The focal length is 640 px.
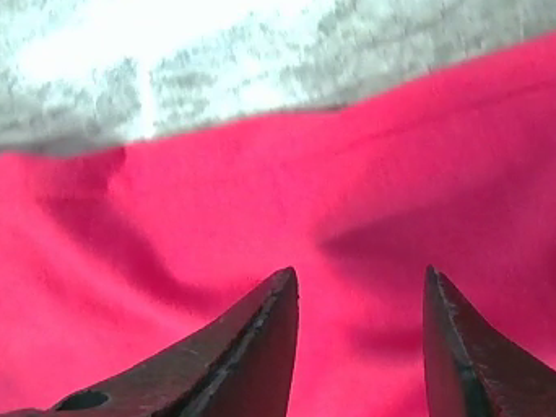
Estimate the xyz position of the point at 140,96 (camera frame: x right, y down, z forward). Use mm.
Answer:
(-34, -28, 169)

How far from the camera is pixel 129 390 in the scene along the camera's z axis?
85 millimetres

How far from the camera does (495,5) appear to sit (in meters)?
0.136

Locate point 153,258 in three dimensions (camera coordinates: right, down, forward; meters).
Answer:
(-0.033, 0.013, 0.178)

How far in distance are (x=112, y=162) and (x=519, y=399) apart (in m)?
0.127

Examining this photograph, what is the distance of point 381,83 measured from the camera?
0.491 ft

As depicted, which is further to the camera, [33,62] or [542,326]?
[33,62]

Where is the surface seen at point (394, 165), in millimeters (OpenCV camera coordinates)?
(28, -10, 149)

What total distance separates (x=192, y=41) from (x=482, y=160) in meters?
0.075

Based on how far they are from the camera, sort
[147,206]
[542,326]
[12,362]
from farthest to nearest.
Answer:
[12,362] > [147,206] > [542,326]

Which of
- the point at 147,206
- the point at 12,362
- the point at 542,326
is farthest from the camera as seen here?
the point at 12,362

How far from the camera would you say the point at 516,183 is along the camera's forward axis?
14.3 centimetres

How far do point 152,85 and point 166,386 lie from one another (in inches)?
3.91

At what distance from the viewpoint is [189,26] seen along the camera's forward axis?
0.521 ft

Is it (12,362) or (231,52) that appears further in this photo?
(12,362)

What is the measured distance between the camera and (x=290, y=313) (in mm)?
144

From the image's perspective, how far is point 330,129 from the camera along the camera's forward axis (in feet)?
0.501

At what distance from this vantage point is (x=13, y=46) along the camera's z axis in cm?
17.4

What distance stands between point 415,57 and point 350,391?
0.304ft

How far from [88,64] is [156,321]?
2.74 inches

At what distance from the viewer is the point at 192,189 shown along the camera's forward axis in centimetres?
16.9

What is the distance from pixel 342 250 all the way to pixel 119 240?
0.195 ft
